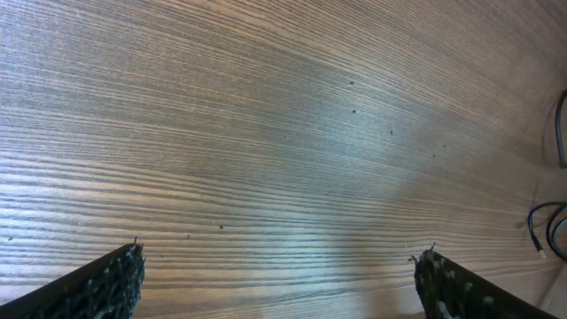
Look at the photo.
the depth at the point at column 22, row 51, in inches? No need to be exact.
7
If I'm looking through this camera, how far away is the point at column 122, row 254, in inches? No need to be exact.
3
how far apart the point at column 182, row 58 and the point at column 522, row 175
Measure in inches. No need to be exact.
21
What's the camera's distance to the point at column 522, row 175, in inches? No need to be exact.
19
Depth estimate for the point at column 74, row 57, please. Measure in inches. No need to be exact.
7
